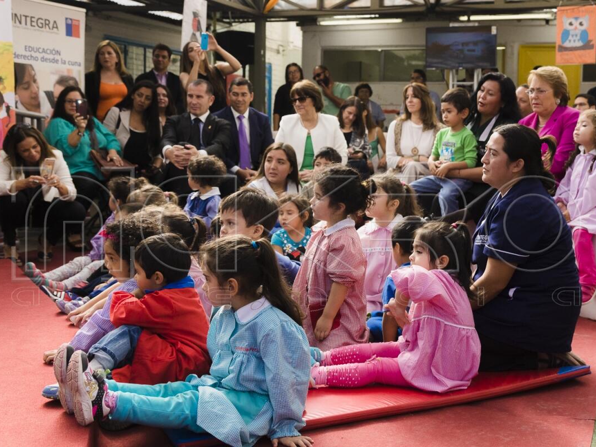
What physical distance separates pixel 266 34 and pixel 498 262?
28.8 feet

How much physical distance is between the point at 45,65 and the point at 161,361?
4241 mm

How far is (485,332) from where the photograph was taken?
9.88 feet

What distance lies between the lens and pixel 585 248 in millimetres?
4146

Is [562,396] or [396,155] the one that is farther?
[396,155]

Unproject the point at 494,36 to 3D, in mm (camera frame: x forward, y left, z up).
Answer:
(8564, -2373, 2268)

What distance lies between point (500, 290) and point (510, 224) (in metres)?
0.29

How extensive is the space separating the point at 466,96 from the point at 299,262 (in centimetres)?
185

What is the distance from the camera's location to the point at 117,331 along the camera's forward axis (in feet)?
8.44

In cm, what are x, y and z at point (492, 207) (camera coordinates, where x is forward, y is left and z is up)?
(312, -86, 7)

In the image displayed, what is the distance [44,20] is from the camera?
19.7 ft

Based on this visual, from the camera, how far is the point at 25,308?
386cm

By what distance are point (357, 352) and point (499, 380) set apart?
0.59 meters

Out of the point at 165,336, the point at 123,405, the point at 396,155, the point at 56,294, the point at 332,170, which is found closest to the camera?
the point at 123,405

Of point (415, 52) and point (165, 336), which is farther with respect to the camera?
point (415, 52)

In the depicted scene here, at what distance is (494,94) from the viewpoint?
4.57 metres

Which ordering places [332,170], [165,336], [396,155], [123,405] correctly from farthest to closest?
1. [396,155]
2. [332,170]
3. [165,336]
4. [123,405]

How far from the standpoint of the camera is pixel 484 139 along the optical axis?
463cm

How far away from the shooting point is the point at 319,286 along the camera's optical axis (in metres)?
3.21

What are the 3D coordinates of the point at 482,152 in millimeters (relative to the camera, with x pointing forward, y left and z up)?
(4622, -1207, 461)

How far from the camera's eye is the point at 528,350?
3037 mm

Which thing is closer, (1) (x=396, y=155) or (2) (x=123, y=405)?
(2) (x=123, y=405)

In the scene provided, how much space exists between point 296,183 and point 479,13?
21.0ft
